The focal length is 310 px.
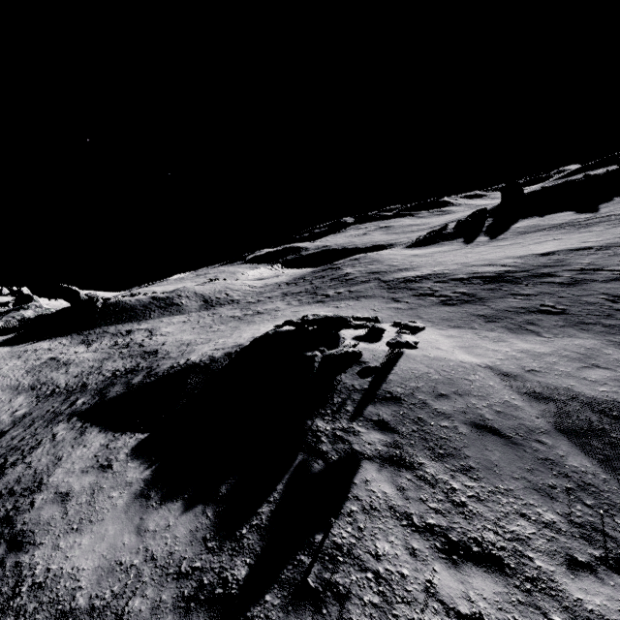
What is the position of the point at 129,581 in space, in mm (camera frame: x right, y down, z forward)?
(-3121, 4694, 5355)

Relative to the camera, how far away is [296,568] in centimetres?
487

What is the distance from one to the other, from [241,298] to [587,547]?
103ft

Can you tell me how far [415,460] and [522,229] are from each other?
121 feet

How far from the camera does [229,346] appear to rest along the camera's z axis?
1487 cm

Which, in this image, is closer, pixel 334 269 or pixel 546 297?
pixel 546 297

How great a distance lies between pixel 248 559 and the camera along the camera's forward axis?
5215 mm

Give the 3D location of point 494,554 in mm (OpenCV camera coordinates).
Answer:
(2949, 3908, 4953)

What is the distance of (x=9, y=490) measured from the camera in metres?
8.45

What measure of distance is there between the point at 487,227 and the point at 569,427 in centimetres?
3940

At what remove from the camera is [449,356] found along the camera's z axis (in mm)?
10242

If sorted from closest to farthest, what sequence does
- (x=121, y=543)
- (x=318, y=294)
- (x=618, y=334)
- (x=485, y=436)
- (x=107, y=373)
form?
(x=121, y=543), (x=485, y=436), (x=618, y=334), (x=107, y=373), (x=318, y=294)

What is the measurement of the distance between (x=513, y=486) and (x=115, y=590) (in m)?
7.49

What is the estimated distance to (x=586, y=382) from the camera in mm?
8180

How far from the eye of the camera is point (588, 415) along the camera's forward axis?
23.9 feet

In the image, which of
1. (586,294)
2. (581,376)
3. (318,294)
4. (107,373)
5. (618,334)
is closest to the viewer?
(581,376)

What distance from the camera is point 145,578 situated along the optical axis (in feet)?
17.5

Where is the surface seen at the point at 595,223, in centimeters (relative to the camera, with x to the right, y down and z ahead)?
(2495, -758, 2711)

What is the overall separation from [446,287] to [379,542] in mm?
15372

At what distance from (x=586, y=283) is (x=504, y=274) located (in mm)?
4071

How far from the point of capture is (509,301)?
14031mm

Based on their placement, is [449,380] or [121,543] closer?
[121,543]

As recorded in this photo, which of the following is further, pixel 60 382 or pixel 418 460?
pixel 60 382
